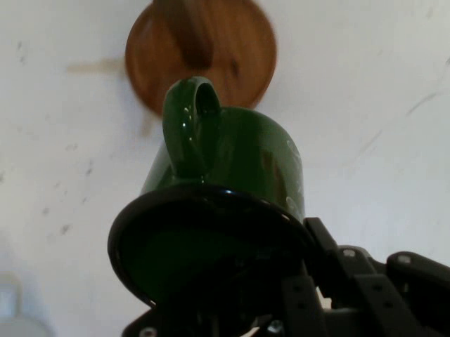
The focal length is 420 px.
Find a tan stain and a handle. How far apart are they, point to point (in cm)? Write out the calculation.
Tan stain: pixel (105, 66), depth ≈ 44.1 cm
Handle: pixel (181, 14), depth ≈ 32.4 cm
Offset across the image ≈ 9.1 cm
Depth offset = 44.1 - 32.4 = 11.7 cm
Straight-line distance = sqrt(offset across the image^2 + depth offset^2) = sqrt(9.1^2 + 11.7^2) = 14.8 cm
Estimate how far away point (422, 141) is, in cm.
38.1
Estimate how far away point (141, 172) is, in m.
0.411
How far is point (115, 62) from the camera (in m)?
0.440
